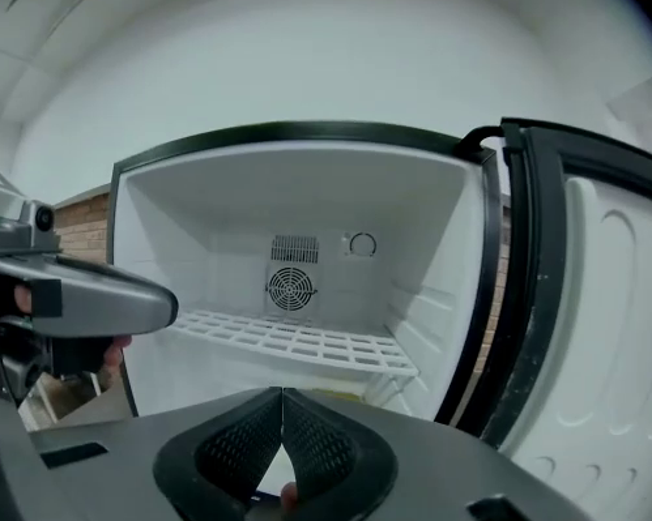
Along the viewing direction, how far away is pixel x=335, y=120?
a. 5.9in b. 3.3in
a
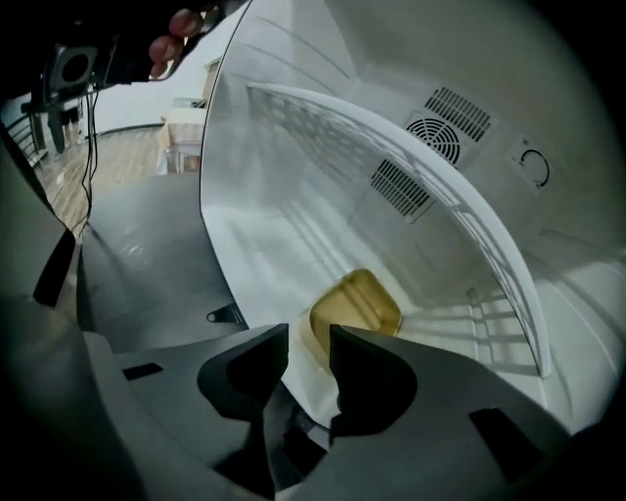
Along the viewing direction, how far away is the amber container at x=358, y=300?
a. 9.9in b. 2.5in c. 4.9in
a
